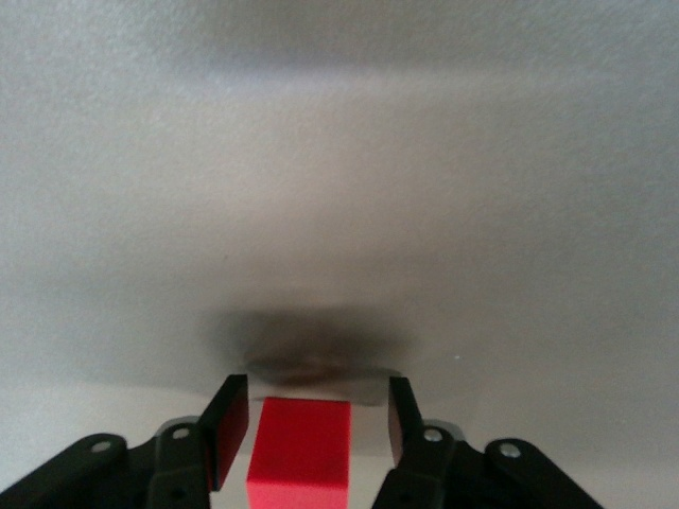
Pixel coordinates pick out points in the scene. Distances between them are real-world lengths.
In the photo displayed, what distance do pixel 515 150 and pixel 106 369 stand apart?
0.160 metres

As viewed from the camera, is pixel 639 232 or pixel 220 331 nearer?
pixel 639 232

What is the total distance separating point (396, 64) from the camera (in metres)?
0.096

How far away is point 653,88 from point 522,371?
95mm

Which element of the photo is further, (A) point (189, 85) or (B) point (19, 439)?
(B) point (19, 439)

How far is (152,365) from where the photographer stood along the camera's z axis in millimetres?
154

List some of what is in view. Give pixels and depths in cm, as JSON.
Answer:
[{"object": "red cube", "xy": [301, 450], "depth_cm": 13.6}]

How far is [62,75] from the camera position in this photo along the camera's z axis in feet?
0.331

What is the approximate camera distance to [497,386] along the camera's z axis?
0.151 metres

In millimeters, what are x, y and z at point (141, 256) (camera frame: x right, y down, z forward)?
(-63, -1, 128)

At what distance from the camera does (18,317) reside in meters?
0.144

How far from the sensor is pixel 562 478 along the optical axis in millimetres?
95

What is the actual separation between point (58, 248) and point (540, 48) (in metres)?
0.146

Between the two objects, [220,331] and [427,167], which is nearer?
[427,167]

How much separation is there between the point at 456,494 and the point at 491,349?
0.170 feet

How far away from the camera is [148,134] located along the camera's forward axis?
107 mm

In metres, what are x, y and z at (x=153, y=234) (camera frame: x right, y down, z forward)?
(-0.057, -0.007, 0.123)

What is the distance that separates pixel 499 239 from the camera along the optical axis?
11.9cm
